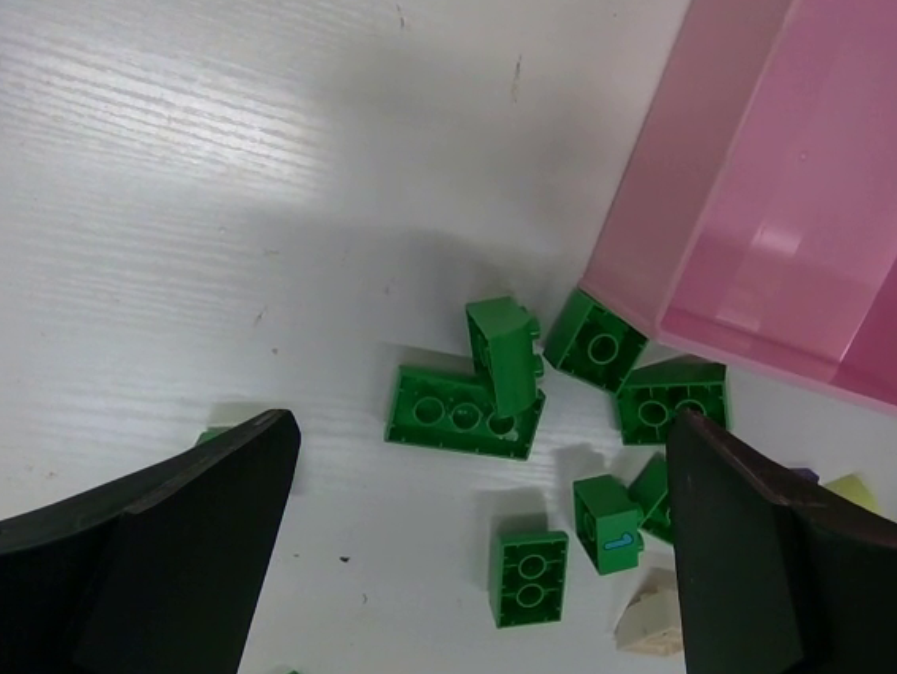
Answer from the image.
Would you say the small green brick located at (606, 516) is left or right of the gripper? right
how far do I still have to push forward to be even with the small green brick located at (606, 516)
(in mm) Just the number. 38
